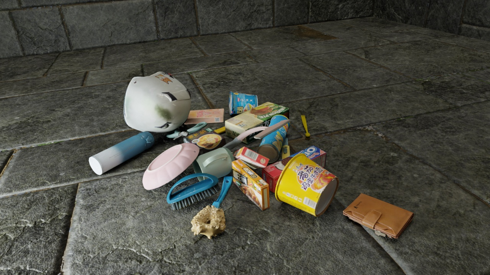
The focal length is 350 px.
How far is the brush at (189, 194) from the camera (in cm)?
91.0
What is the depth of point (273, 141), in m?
1.13
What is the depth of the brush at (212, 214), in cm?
90.9
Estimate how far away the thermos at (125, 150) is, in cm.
115.3
